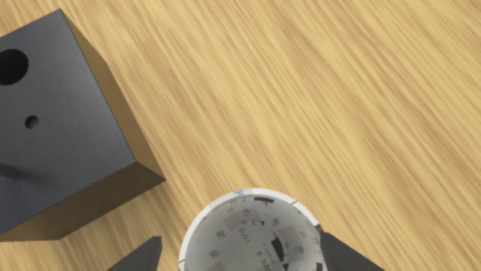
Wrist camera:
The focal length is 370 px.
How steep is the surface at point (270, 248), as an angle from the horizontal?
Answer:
0°
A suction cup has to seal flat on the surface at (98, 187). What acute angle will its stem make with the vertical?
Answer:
90°
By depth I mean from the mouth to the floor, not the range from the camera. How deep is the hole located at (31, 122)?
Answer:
0.2 inches
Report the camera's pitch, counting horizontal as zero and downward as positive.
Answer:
75°
